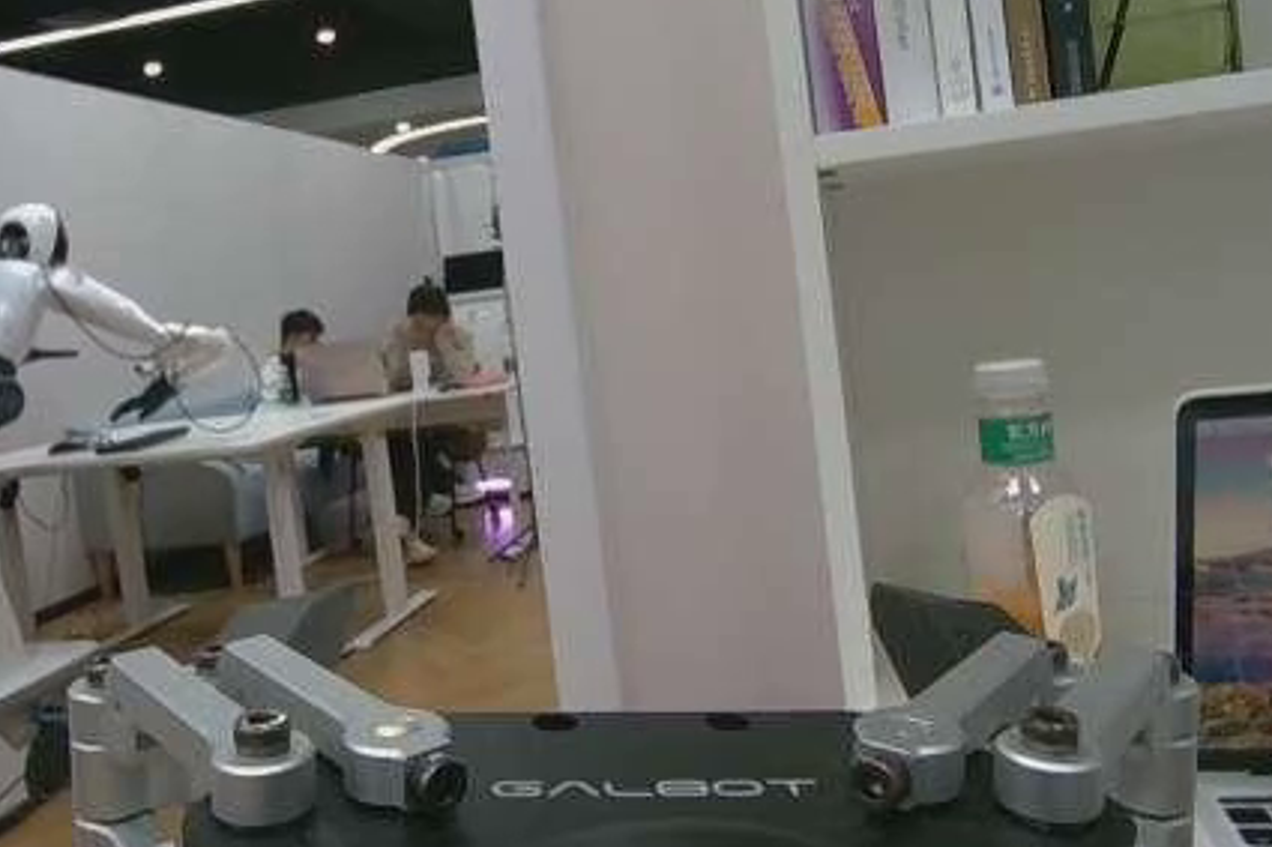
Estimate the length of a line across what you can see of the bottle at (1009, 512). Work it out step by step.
True size: about 6.8 cm
Edges: (963, 515), (1089, 507)
Apparent size = sqrt((1089 - 963)^2 + (515 - 507)^2) = 126 px
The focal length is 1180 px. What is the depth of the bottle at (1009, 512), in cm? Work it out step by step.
Distance = focal length * true size / apparent size = 1180 * 6.8 / 126 = 63.7 cm
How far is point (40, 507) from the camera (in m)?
4.358
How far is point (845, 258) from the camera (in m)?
0.895
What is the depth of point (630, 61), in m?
0.945
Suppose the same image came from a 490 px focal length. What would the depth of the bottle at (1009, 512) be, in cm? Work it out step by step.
Distance = focal length * true size / apparent size = 490 * 6.8 / 126 = 26.4 cm
